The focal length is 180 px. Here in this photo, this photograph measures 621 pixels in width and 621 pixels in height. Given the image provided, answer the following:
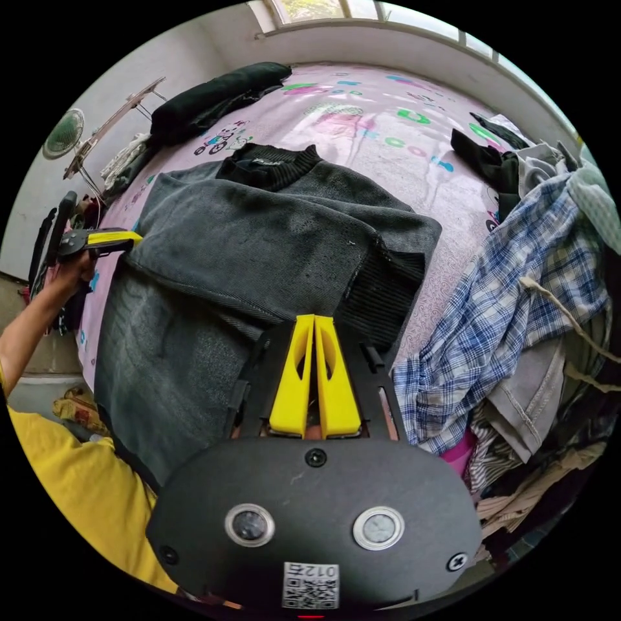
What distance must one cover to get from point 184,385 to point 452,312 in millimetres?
362

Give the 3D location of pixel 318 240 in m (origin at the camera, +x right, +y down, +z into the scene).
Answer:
(0.008, -0.090, 0.206)

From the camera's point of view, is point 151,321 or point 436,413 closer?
point 436,413

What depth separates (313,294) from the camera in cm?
19.8

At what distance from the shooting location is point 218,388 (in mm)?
209

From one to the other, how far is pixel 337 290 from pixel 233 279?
0.426ft

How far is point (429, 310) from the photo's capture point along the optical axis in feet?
0.66

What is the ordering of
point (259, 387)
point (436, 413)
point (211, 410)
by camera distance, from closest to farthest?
1. point (259, 387)
2. point (436, 413)
3. point (211, 410)

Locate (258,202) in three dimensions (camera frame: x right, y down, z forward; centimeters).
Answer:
(-7.6, -16.1, 22.3)

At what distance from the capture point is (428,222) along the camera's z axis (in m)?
0.18

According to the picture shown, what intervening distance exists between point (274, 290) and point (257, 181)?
0.671 ft

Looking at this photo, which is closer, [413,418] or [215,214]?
[413,418]

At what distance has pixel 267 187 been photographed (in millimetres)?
246

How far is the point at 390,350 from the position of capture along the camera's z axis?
173 millimetres

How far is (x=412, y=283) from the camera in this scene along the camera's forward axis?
173mm

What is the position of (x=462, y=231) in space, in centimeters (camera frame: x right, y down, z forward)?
(23.6, -13.2, 20.5)

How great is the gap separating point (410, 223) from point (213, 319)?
282 millimetres

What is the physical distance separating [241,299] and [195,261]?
0.358 feet

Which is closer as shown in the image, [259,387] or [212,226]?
[259,387]

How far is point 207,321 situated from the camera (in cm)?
22.3

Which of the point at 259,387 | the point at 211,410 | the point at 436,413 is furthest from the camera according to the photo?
the point at 211,410

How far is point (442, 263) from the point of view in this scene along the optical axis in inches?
8.06

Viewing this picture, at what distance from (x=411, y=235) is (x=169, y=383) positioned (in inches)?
15.82
